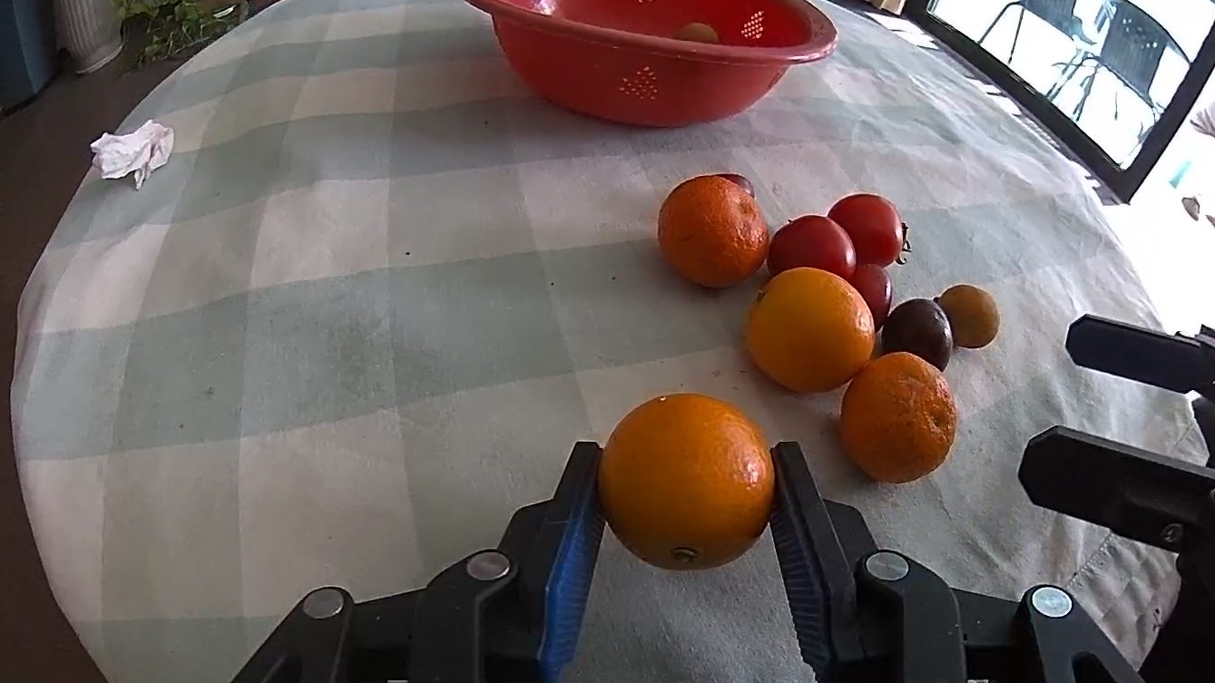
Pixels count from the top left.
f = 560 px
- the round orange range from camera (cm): 9.8
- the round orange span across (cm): 3.4
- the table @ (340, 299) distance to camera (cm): 16.0
